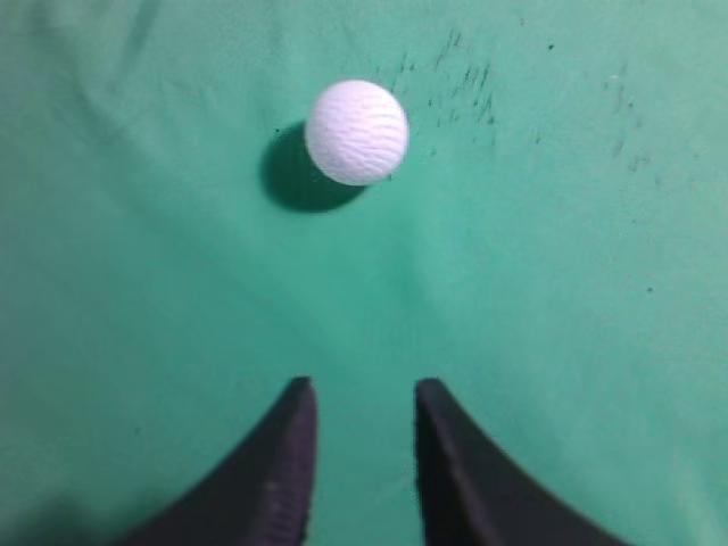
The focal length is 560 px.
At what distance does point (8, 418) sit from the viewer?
227 mm

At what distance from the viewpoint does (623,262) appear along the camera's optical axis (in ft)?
0.788

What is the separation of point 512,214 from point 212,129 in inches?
5.37

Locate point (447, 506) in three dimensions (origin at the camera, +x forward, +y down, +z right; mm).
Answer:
(84, 38, 12)

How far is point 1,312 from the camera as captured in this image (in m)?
0.233

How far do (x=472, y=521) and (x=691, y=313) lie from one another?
0.209 metres

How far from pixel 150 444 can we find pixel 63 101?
0.152 meters

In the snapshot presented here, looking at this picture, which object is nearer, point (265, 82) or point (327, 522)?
point (327, 522)

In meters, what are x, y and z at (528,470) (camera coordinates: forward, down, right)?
(0.227, 0.088, 0.065)

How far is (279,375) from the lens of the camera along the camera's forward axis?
9.08 inches

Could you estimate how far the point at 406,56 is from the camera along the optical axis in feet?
0.828

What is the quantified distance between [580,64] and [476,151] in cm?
6.3

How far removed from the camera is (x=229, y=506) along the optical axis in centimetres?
7.1

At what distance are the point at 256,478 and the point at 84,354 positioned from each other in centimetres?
18.4

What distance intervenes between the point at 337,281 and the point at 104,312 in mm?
98

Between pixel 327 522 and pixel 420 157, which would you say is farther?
pixel 420 157

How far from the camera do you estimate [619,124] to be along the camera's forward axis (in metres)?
0.249

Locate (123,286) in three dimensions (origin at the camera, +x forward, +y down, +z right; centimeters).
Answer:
(23.5, 1.4, -10.2)

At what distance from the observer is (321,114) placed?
0.680ft

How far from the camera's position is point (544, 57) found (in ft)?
0.832
